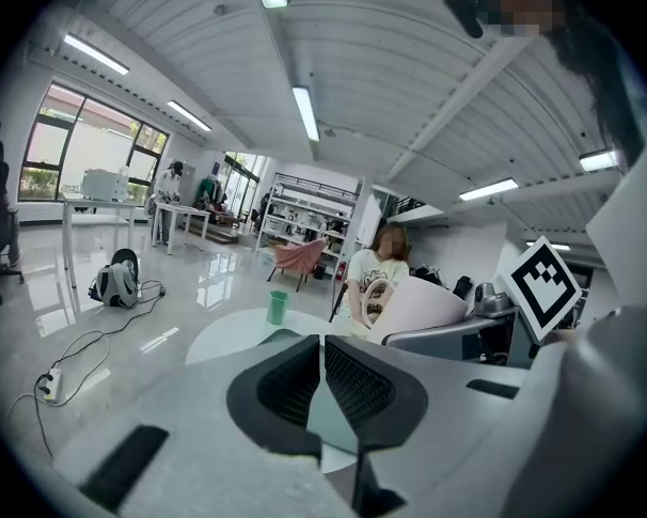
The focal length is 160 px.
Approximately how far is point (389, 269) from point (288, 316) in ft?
2.564

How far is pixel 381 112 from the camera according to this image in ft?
5.687

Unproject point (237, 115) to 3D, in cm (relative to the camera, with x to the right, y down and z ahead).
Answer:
(-167.3, -280.0, 230.2)

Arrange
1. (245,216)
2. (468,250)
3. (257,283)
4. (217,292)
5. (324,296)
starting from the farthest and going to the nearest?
(245,216) → (468,250) → (324,296) → (257,283) → (217,292)

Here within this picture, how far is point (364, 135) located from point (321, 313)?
2.803 m

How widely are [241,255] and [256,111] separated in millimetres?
2882

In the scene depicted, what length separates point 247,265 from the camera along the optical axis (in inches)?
109.01

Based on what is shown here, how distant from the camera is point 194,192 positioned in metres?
4.045

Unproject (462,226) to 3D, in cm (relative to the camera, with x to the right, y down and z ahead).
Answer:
(444.5, -101.2, 419.1)

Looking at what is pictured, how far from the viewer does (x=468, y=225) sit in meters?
3.998

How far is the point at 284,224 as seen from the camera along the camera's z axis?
11.835ft

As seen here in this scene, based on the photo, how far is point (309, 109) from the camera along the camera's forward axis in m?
1.663

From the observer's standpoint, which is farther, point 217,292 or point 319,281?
point 319,281

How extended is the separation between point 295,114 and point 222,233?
126.31 inches

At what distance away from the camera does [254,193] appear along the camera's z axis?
5.274m

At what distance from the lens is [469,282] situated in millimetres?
3551

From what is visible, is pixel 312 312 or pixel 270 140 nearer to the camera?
pixel 312 312

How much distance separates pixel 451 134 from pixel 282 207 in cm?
351.6

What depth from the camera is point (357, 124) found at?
2.170 meters

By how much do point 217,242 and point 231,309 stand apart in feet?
9.015

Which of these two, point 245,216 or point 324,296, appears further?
point 245,216

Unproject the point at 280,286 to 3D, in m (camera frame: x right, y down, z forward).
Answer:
(-0.649, 0.419, 2.366)

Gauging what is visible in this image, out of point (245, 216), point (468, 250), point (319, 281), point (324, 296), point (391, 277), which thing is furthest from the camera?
point (245, 216)
